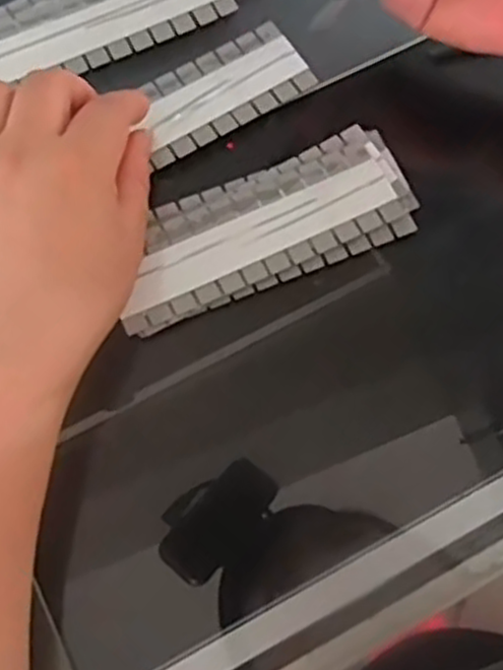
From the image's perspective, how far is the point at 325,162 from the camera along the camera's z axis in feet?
1.106

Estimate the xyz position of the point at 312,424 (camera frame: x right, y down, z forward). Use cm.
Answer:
(6.5, 9.6, 87.4)

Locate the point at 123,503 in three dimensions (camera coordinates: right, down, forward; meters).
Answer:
(-0.133, 0.171, 0.817)

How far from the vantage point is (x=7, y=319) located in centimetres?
25.0

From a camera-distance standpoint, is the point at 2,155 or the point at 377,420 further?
the point at 377,420

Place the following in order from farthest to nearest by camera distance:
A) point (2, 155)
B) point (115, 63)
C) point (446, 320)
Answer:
1. point (446, 320)
2. point (115, 63)
3. point (2, 155)

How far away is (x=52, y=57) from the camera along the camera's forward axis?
0.337 metres

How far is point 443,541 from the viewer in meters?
0.310

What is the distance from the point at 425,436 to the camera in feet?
2.866

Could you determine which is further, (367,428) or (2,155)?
(367,428)

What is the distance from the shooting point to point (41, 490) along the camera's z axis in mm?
261

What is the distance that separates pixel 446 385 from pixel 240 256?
59.4cm

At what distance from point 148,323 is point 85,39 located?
0.136m

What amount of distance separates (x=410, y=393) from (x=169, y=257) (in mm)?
602

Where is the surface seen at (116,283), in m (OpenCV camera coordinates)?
(-0.047, -0.018, 0.269)

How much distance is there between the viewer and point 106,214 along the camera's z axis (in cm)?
26.4

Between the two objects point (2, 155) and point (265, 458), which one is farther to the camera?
point (265, 458)

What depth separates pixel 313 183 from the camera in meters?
0.333

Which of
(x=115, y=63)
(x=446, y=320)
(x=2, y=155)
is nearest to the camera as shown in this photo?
(x=2, y=155)

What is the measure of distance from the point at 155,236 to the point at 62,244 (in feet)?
0.233

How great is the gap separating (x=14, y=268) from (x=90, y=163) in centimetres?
4.5

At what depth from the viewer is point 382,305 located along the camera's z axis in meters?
0.855

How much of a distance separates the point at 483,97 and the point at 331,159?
0.356 feet
